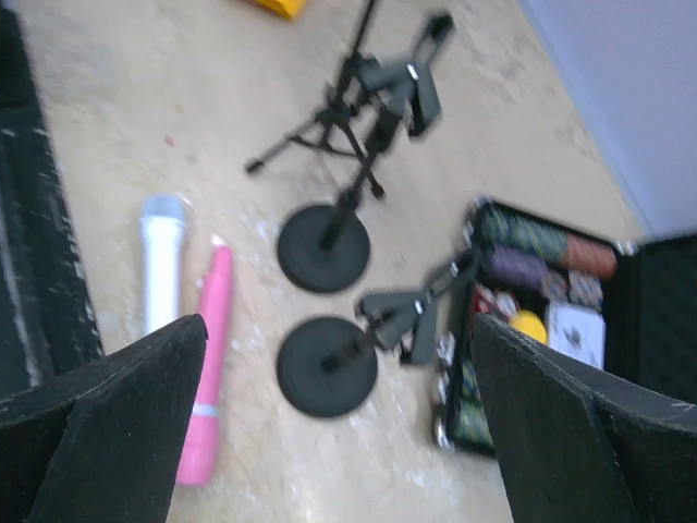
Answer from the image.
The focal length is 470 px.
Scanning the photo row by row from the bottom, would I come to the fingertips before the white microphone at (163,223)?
yes
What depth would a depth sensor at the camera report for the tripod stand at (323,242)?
52.0 cm
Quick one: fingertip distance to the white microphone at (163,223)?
38.0 cm
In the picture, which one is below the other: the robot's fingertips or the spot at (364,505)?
the spot at (364,505)
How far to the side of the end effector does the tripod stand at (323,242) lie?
left: 1.6 cm
